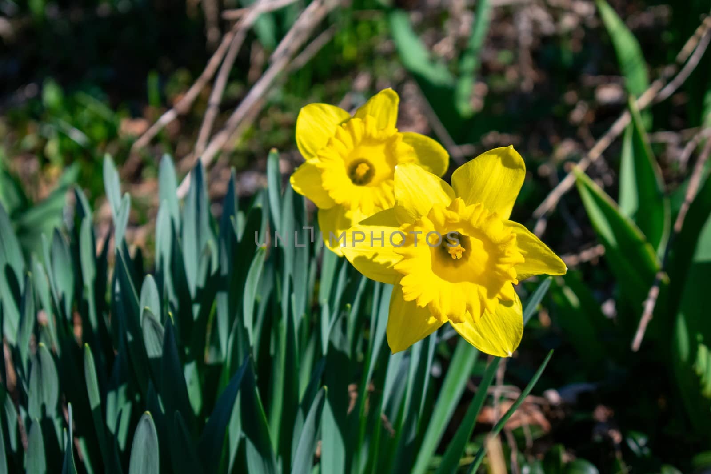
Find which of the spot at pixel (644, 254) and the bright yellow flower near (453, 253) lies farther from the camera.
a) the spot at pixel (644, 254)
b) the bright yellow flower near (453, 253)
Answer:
a)
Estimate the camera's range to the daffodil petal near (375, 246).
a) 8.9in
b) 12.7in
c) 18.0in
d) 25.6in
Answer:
b)
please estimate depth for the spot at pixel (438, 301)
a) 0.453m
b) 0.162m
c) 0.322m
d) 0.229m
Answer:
c)
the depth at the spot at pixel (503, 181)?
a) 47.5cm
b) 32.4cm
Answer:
b)
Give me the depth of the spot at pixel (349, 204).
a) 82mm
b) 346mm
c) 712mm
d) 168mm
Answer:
b)
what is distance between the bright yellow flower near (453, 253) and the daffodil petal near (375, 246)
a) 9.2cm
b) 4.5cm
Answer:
b)
